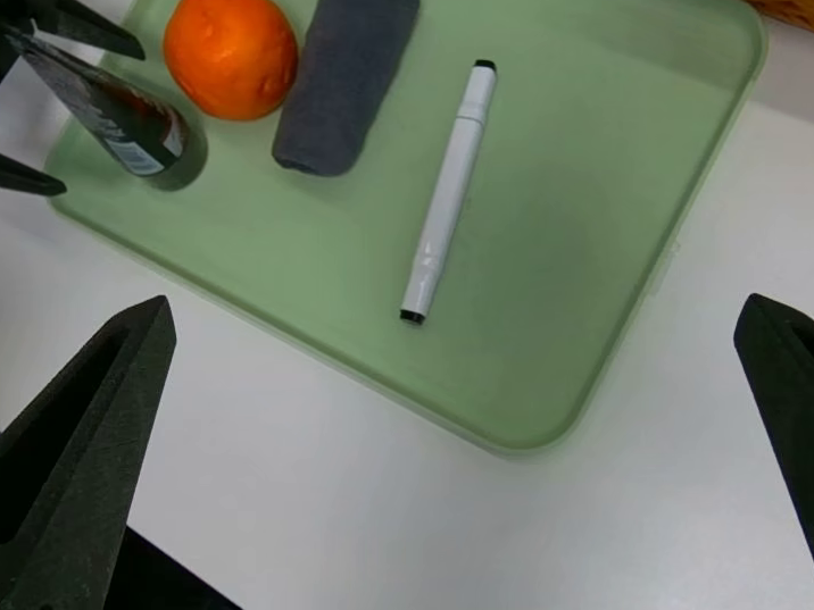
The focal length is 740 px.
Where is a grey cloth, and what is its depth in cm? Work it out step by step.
Position in the image: (360, 30)
Edge pixels: (302, 54), (391, 83)
Size in the image = √((391 − 302)² + (83 − 54)²) = 94 px
Actual size ≈ 5.2 cm
Depth = focal length × actual size ÷ size in the image = 740 × 5.2 ÷ 94 = 40.9 cm
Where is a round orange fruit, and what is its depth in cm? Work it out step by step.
Position in the image: (229, 32)
Edge pixels: (187, 95), (276, 5)
Size in the image = √((276 − 187)² + (95 − 5)²) = 127 px
Actual size ≈ 6.9 cm
Depth = focal length × actual size ÷ size in the image = 740 × 6.9 ÷ 127 = 40.2 cm
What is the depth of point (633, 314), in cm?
37.3
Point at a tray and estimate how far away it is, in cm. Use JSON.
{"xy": [628, 49], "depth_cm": 40.1}
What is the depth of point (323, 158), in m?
0.394
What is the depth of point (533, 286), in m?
0.392
